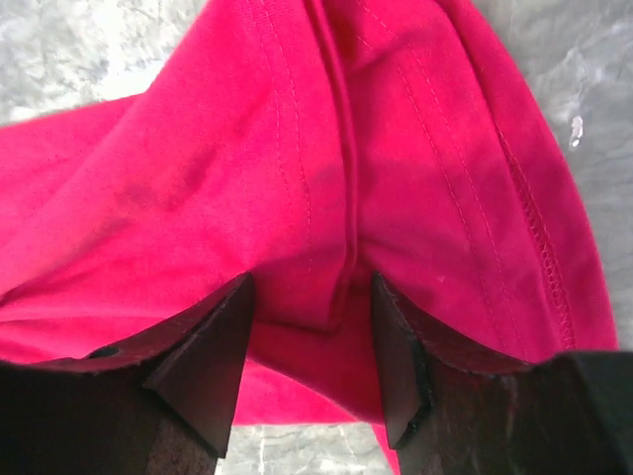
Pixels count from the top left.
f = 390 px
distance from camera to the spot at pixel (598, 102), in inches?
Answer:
Somewhere near 4.5 inches.
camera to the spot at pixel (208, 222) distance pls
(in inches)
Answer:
It's 5.6 inches away.
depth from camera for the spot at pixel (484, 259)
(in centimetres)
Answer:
Somewhere near 13.4 centimetres.
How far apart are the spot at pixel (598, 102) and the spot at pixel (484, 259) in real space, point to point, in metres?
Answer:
It comes to 0.058 metres.
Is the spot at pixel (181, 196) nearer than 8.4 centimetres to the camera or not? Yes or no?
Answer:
No
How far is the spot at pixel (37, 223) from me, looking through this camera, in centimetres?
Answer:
It's roughly 14.4 centimetres from the lens.
